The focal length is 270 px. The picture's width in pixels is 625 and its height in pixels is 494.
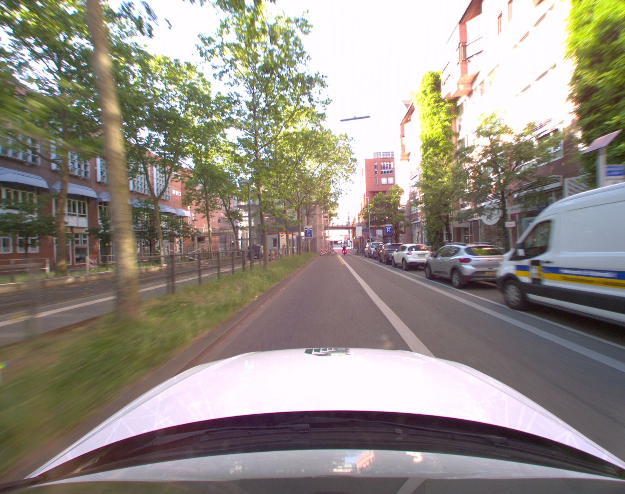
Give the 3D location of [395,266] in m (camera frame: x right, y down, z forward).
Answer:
(5.66, 1.32, 18.33)

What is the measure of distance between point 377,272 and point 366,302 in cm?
807

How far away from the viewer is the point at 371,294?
845 cm

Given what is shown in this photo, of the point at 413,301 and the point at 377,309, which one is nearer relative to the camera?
the point at 377,309

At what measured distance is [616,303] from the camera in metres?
3.81

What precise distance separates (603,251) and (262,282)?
8077 millimetres

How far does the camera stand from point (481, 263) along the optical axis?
873 cm

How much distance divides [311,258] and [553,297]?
2459 centimetres

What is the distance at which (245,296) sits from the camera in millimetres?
7411

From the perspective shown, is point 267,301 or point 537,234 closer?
point 537,234

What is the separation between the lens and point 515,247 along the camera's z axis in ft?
19.5

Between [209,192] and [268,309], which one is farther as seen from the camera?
[209,192]

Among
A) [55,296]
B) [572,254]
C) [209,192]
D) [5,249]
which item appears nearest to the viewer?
[572,254]

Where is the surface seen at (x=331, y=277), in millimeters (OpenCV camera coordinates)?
(985, 1485, 13442)

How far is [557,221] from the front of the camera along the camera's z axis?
16.1 feet

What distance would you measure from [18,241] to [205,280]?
29274 mm

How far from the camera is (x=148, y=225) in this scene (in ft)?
132

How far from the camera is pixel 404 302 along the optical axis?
717 cm

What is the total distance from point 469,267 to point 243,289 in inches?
283

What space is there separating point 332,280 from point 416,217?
33439 mm

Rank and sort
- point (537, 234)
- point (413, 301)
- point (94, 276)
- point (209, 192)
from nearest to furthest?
point (537, 234) → point (413, 301) → point (94, 276) → point (209, 192)

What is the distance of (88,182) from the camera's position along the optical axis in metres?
34.4

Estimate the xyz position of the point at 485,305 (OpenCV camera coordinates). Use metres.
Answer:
(4.31, 1.43, 6.66)
